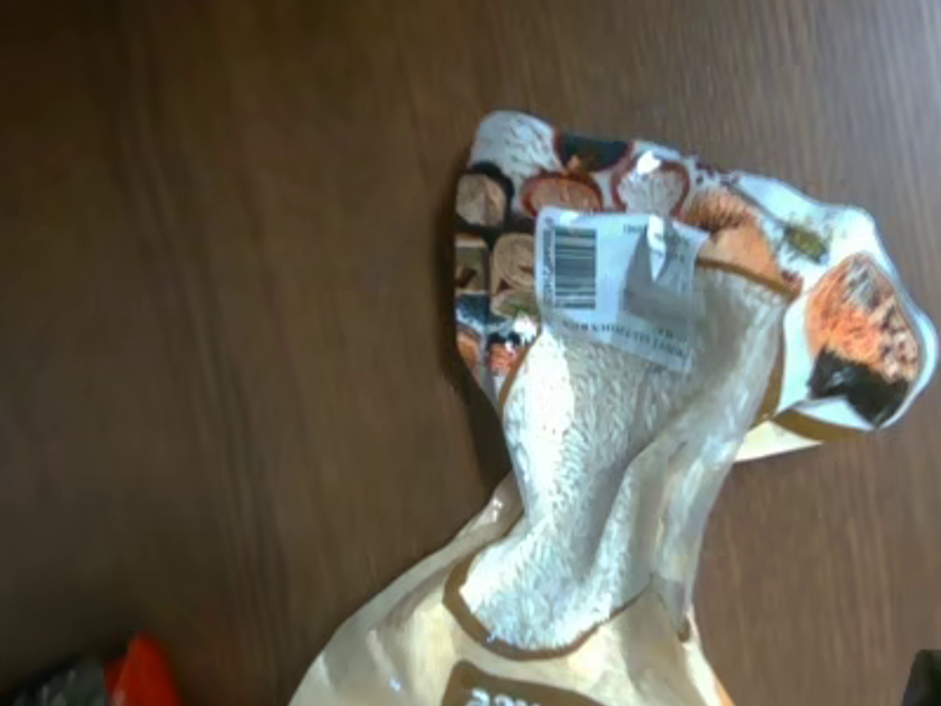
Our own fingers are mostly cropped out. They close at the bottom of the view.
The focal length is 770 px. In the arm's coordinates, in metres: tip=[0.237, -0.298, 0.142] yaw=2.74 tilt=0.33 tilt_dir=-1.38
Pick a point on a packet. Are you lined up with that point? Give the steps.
Packet: at (688, 316)
Spot straight below the gripper: (598, 465)
Gap right in the picture ≈ 0.023 m
Gap up in the picture ≈ 0.043 m
Picture right, in the arm's axes = (cos(yaw), sin(yaw)) = (cos(2.74), sin(2.74)) = (-0.920, 0.391)
Picture up, in the arm's axes = (-sin(yaw), cos(yaw)) = (-0.391, -0.920)
Move = gap right · picture right + gap up · picture up = 0.023 · (-0.920, 0.391) + 0.043 · (-0.391, -0.920) = (-0.038, -0.031) m
Target = tip + move = (0.237, -0.298) + (-0.038, -0.031) = (0.199, -0.329) m
Distance to move = √((-0.038)² + (-0.031)²) = 0.049 m
Lined up (within 0.02 m)? 0.049 ≥ 0.02, so no
